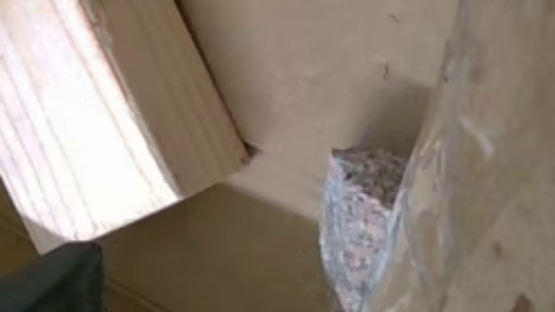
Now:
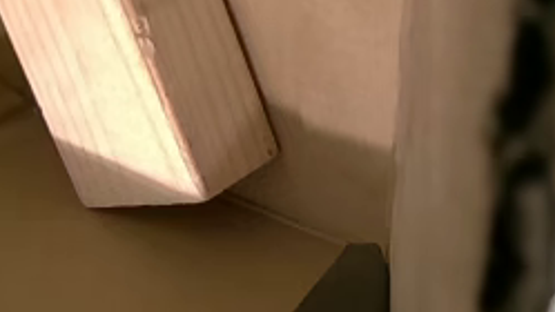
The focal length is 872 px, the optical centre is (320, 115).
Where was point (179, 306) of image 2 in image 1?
out of view
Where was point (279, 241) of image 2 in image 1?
out of view
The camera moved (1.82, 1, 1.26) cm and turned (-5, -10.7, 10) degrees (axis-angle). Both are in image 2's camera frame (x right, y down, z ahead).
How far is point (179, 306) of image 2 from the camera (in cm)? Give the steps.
In image 1: out of view, so can't triangulate
Depth by eye: about 24.2 cm
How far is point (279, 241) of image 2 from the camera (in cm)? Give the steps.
In image 1: out of view, so can't triangulate
Depth by eye: about 27.3 cm
